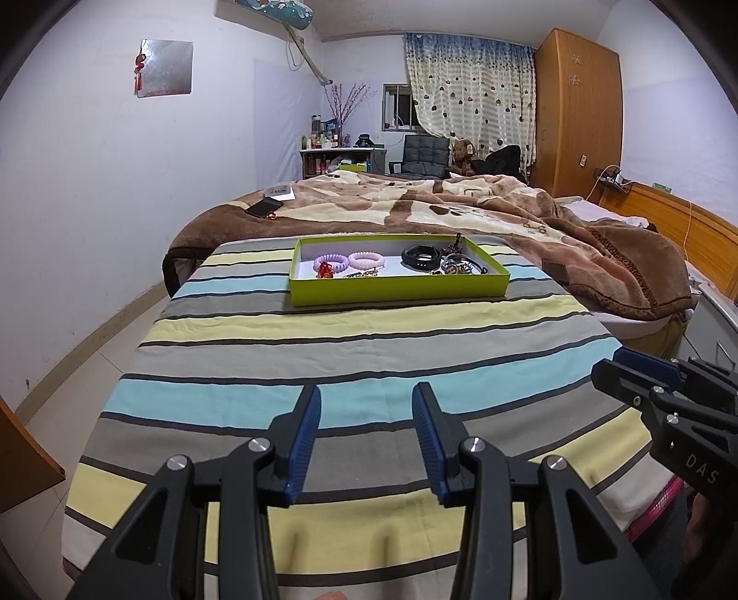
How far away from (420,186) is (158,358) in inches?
54.62

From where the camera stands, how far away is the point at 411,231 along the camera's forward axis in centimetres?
76.0

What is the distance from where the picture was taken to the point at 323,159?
2.471 m

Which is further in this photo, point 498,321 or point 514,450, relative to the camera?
point 498,321

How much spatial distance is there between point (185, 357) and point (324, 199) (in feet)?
3.146

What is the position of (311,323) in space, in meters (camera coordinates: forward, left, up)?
(0.290, 0.056, -0.007)

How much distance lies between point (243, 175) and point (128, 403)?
6.677ft

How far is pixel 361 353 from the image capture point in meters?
0.253

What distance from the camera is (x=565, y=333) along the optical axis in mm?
278

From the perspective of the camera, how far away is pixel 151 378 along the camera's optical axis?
207 millimetres

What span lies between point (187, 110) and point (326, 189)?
1075 millimetres

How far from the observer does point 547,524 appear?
46 millimetres

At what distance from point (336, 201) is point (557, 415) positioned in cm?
106.2

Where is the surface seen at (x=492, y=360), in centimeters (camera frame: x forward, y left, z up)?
(24.6, -12.0, -4.0)

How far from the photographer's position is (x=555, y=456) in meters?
0.065

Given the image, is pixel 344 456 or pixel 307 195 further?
pixel 307 195

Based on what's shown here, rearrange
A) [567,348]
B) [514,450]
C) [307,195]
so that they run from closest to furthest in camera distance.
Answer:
[514,450] < [567,348] < [307,195]

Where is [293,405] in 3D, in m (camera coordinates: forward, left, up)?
(0.203, 0.054, -0.066)

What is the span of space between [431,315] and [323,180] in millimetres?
1348

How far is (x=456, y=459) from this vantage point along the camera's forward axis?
0.236 feet

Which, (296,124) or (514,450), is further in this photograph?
(296,124)

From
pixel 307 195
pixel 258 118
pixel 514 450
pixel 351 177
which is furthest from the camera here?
pixel 258 118

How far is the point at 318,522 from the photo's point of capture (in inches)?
5.00
